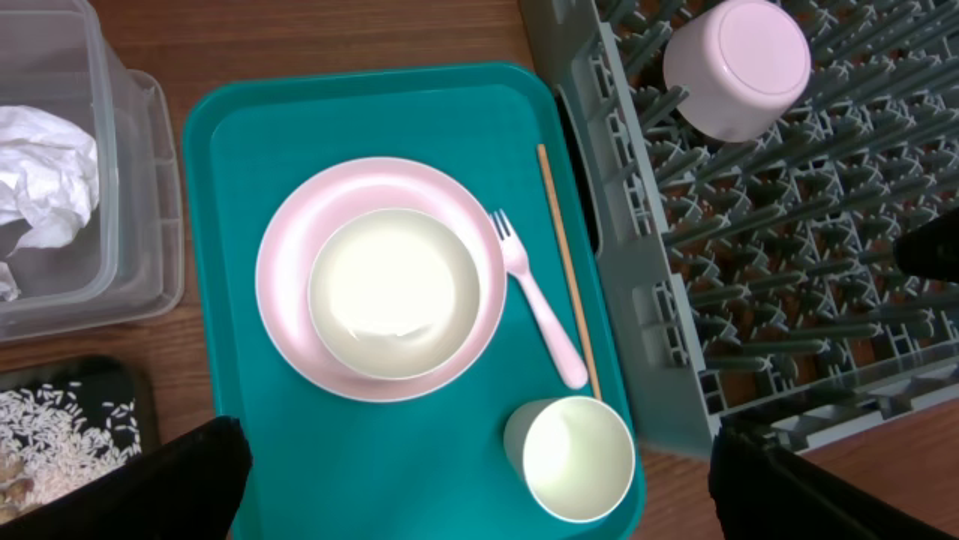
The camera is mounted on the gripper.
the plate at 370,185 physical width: 0.186 meters.
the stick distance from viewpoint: 0.431 meters.
